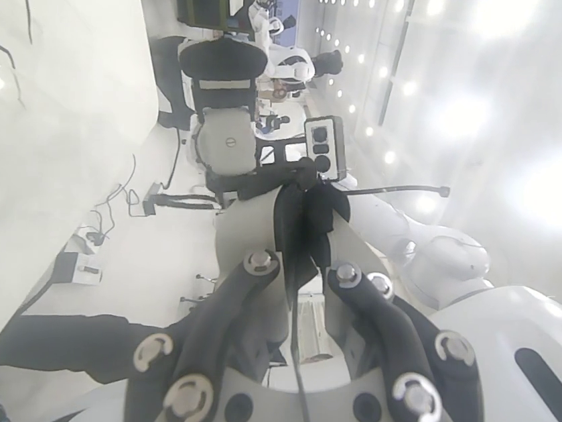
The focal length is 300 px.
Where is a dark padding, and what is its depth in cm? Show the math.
Location: (222, 59)
Edge pixels: (179, 57), (266, 60)
Size in the image = sqrt((266 - 179)^2 + (60 - 57)^2) = 87 px
Actual size ≈ 5.5 cm
Distance = focal length * actual size / size in the image = 300 * 5.5 / 87 = 19.0 cm
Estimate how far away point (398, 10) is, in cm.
556.7
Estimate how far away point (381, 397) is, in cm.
6.2
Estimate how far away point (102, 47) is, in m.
0.397
